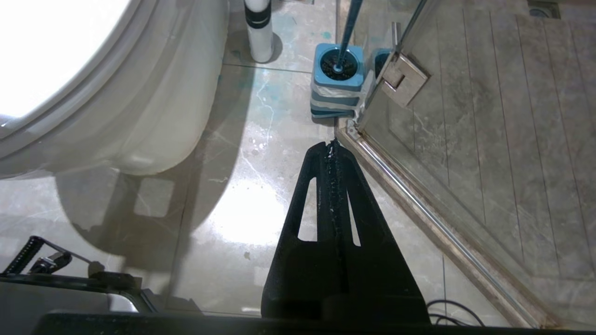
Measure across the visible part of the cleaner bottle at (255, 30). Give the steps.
True size ≈ 5.7 cm
Endpoints: (247, 31), (272, 30)
Size in pixels = √((272 − 247)² + (31 − 30)²) = 25 px
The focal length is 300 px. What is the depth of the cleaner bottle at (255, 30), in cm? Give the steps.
Distance = focal length × true size ÷ size in pixels = 300 × 5.7 ÷ 25 = 68.4 cm
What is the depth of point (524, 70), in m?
0.34
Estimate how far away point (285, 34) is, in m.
0.85
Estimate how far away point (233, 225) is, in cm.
67.3
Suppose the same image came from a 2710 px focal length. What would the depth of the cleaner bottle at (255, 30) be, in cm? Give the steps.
Distance = focal length × true size ÷ size in pixels = 2710 × 5.7 ÷ 25 = 617.9 cm
